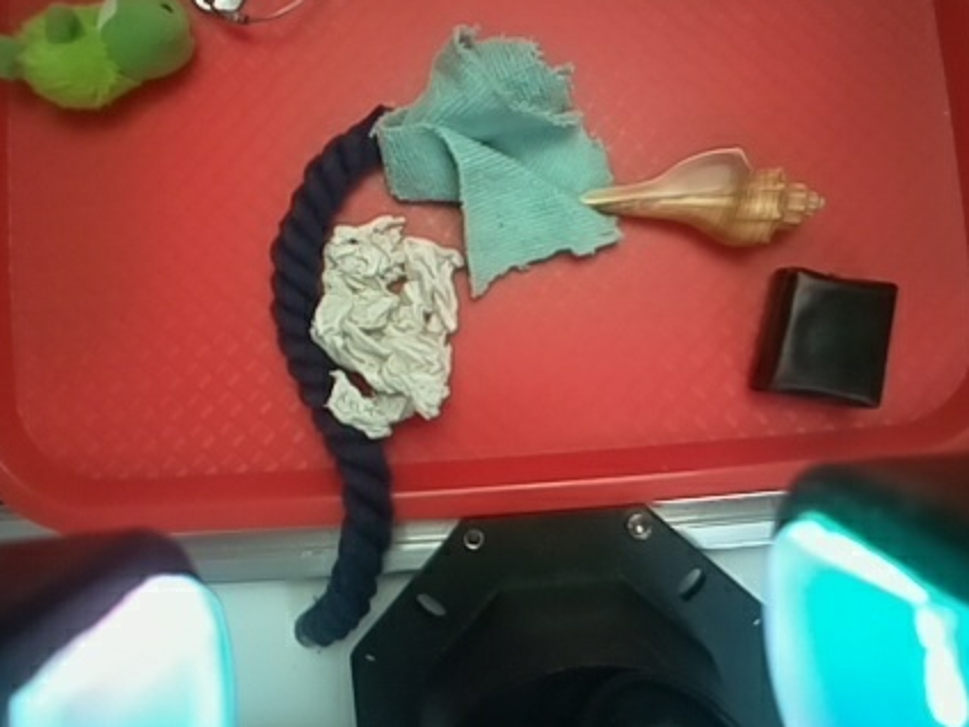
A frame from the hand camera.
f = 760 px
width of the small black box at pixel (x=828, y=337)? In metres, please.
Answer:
Around 0.045 m
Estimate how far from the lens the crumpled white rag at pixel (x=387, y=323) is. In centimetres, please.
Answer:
Around 26.6 cm
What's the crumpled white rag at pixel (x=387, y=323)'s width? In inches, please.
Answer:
Around 1.9 in
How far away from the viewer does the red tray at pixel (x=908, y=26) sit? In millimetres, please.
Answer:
Around 294 mm
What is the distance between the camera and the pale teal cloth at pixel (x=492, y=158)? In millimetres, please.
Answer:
Around 259 mm
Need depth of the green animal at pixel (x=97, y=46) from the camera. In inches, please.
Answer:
Around 10.0 in
